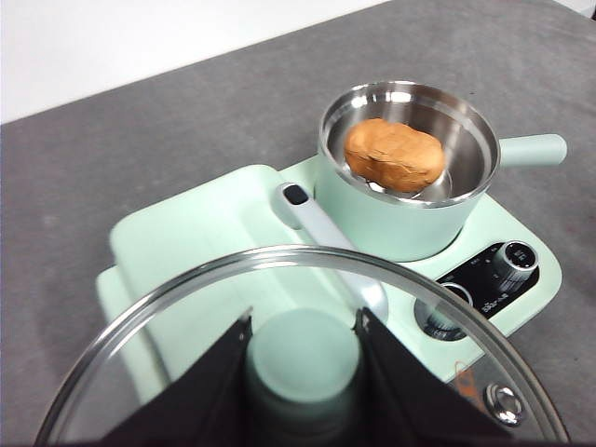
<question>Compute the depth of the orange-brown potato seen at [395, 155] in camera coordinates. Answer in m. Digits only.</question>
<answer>0.37</answer>
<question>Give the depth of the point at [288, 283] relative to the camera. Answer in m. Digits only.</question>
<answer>0.31</answer>
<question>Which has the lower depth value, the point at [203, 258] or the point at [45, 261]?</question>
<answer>point at [203, 258]</answer>
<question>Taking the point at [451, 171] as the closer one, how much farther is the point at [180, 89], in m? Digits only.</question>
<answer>0.21</answer>
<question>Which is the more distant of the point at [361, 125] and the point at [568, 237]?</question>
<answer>point at [568, 237]</answer>
